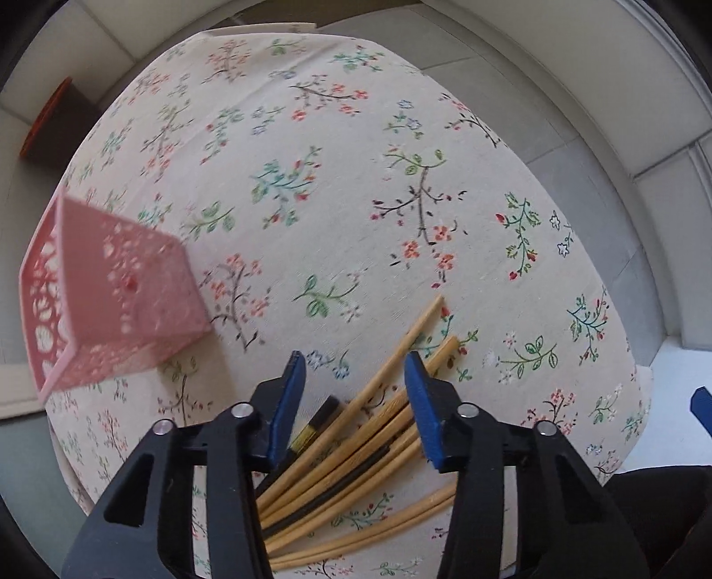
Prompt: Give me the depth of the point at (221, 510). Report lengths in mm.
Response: 40 mm

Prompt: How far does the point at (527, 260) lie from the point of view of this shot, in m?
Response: 0.153 m

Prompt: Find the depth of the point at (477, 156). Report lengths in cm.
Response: 15.9 cm

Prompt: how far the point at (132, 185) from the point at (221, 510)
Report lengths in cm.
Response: 26.0 cm

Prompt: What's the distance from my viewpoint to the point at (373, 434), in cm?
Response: 14.8 cm

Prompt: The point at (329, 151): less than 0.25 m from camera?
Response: Yes

